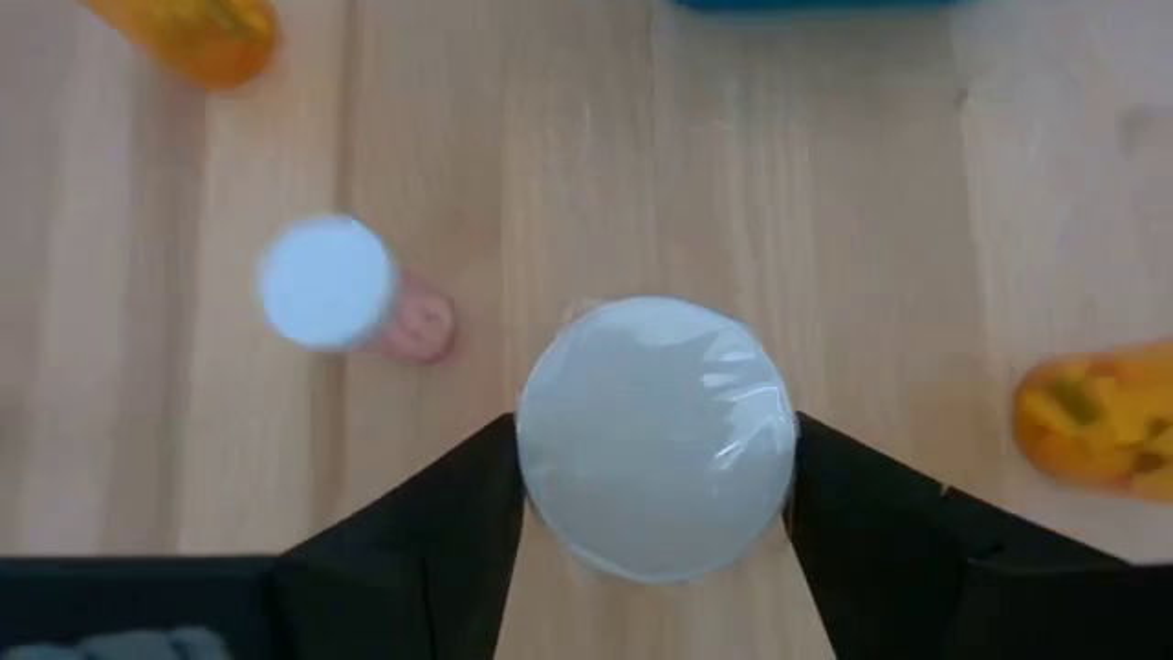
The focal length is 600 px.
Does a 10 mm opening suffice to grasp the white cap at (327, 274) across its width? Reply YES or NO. NO.
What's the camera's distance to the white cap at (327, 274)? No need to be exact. About 114 mm.
